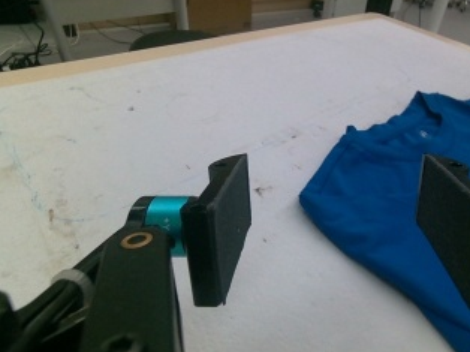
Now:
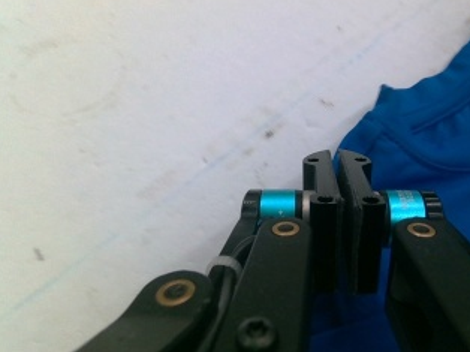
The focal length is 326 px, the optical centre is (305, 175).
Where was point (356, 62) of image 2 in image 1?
[338, 114]
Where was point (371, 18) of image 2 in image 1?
[347, 98]
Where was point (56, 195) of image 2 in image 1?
[192, 148]
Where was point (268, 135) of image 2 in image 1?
[293, 137]
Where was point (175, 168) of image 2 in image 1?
[249, 144]
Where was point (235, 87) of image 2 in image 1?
[277, 118]
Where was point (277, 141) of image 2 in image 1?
[298, 139]
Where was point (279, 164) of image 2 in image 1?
[299, 147]
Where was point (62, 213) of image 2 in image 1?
[196, 155]
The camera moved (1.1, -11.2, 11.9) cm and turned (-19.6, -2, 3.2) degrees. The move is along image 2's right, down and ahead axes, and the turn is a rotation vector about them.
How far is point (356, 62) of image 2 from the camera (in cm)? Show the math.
In image 1: (338, 114)
Lens distortion: small
Corrected for the turn = (338, 114) rotated by (19.6, 2, -3.2) degrees = (348, -18)
Parallax in y = -18 - 62 = -80 px
Pixels from centre = -18 - 175 = -193 px
Depth = (focal length * move down - pixels from centre * move ahead) / parallax = (326 * (-11.2) - (-193) * 11.9) / (-80) = (-3651.2 - (-2296.7)) / (-80) = -1354.5 / (-80) = 16.9 cm
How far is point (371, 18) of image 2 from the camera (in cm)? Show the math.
In image 1: (347, 98)
Lens distortion: small
Corrected for the turn = (347, 98) rotated by (19.6, 2, -3.2) degrees = (358, -40)
Parallax in y = -40 - 18 = -58 px
Pixels from centre = -40 - 175 = -215 px
Depth = (focal length * move down - pixels from centre * move ahead) / parallax = (326 * (-11.2) - (-215) * 11.9) / (-58) = (-3651.2 - (-2558.5)) / (-58) = -1092.7 / (-58) = 18.8 cm
